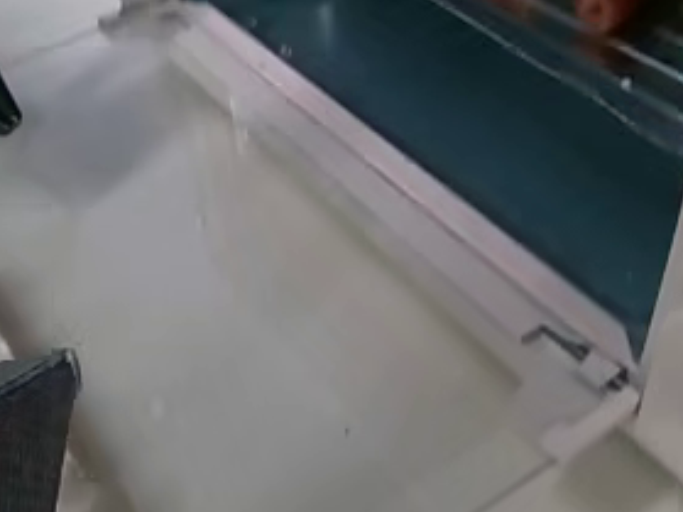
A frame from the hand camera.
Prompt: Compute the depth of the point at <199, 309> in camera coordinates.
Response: 12.4 inches

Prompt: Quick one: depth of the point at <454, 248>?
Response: 11.1 inches

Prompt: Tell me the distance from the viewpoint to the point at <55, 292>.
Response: 12.8 inches

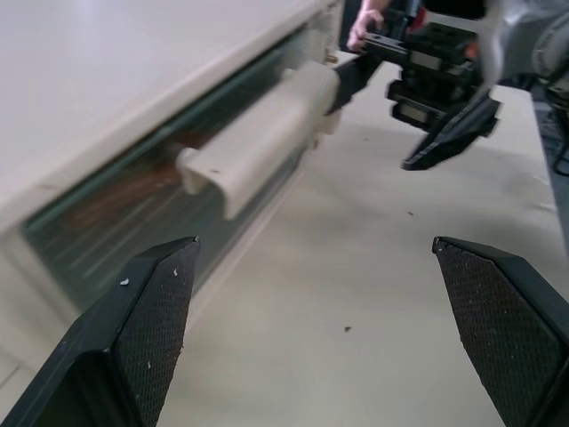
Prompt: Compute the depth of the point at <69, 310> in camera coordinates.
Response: 6.5 inches

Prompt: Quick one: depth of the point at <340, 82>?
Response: 8.9 inches

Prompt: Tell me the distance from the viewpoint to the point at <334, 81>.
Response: 8.6 inches

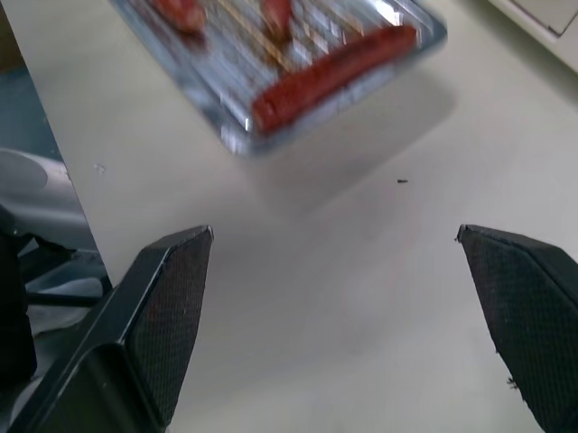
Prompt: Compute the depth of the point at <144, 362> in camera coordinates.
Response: 2.4 inches

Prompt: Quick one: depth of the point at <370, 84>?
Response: 7.5 inches

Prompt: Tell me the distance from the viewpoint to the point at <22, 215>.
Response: 15.2 inches

